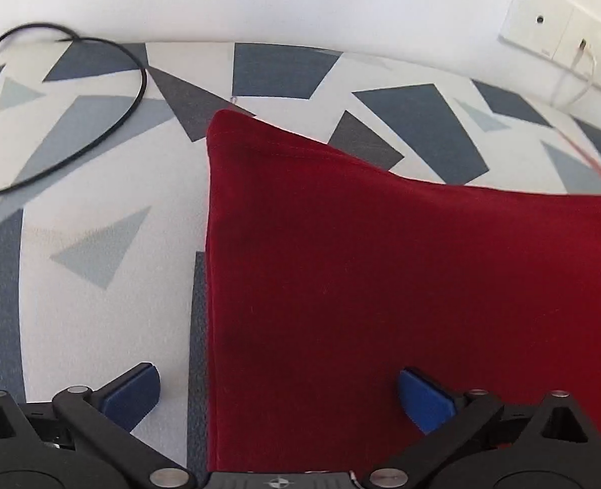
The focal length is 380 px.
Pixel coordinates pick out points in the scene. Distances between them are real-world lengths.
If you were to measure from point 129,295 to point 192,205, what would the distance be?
2.44 inches

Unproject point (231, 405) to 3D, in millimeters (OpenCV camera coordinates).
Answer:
(-25, 58, 125)

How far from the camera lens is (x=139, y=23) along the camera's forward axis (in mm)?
313

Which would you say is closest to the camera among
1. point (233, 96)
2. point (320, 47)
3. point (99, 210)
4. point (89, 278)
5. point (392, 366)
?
point (392, 366)

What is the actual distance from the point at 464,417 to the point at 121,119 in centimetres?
26.6

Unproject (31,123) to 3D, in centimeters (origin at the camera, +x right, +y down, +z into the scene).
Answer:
(-21.2, -10.4, 23.5)

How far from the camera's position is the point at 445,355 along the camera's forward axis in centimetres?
14.9

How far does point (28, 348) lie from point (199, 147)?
0.155 metres

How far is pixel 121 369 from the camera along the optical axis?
0.140 meters

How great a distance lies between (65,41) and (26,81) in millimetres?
75

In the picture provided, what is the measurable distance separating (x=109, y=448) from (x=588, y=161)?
18.59 inches

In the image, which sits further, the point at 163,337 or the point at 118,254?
the point at 118,254

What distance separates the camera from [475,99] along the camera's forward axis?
33.9cm

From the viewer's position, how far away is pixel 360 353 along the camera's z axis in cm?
14.4

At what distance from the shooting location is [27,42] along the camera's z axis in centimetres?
28.9

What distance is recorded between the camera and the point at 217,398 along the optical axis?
0.128 m

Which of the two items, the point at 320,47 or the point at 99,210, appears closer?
the point at 99,210

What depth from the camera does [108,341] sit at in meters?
0.146

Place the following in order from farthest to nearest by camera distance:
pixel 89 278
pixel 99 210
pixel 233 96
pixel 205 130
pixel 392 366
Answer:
1. pixel 233 96
2. pixel 205 130
3. pixel 99 210
4. pixel 89 278
5. pixel 392 366

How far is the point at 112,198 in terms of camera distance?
0.195 meters

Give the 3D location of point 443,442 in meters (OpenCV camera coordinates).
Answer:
(0.032, 0.042, 0.069)

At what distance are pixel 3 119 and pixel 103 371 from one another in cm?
25.5

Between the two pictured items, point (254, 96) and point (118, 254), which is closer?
point (118, 254)
